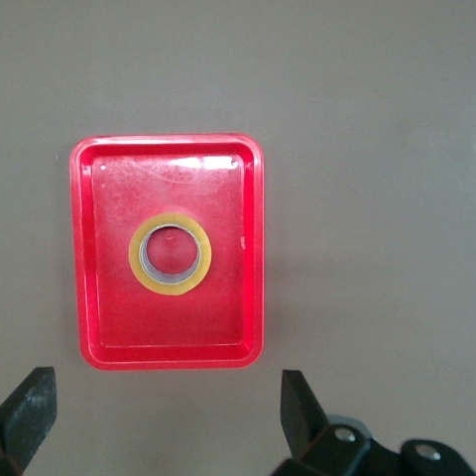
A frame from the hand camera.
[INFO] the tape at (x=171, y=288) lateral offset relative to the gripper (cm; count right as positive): -2
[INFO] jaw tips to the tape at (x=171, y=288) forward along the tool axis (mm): 357
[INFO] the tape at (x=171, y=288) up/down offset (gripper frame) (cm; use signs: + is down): 5
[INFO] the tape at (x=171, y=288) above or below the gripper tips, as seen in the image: above
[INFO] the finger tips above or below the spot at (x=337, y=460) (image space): above
